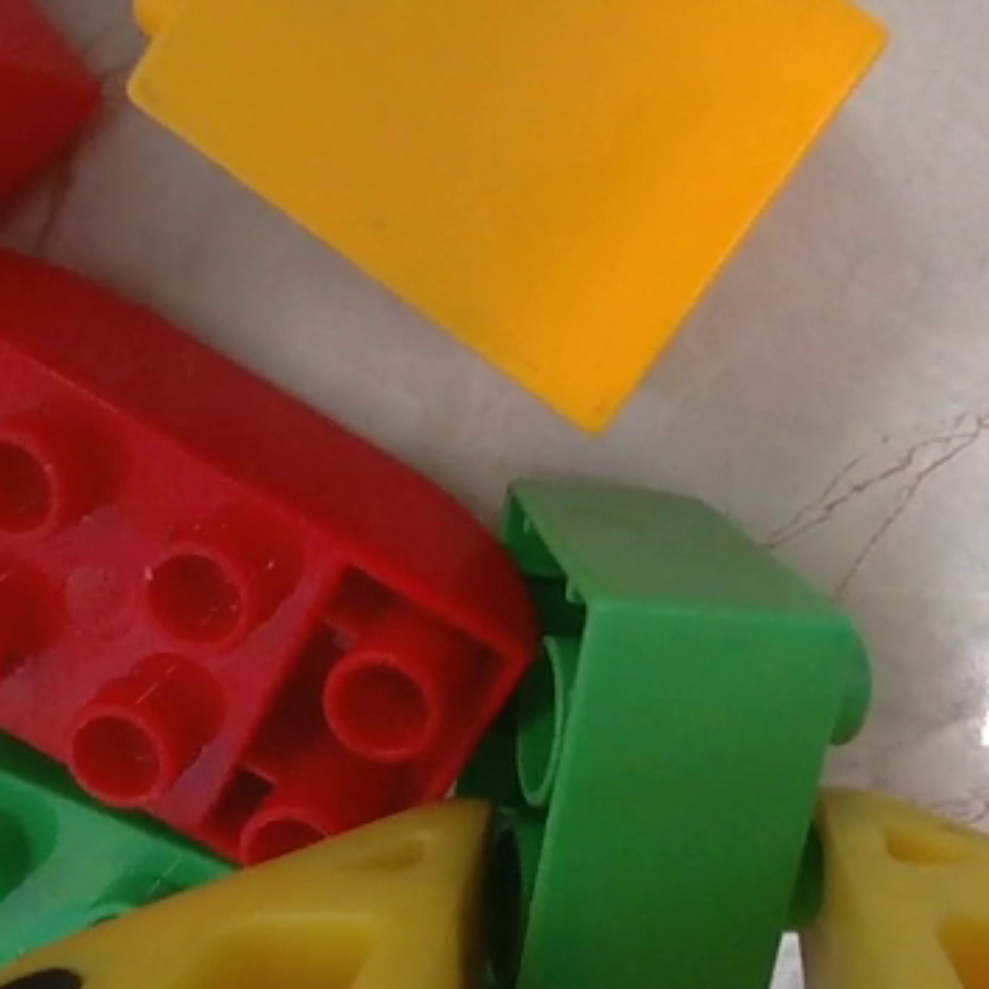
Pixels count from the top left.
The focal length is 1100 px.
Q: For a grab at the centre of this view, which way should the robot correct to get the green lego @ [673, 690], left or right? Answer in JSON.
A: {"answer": "right"}
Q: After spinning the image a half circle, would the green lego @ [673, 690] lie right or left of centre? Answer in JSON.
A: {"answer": "left"}
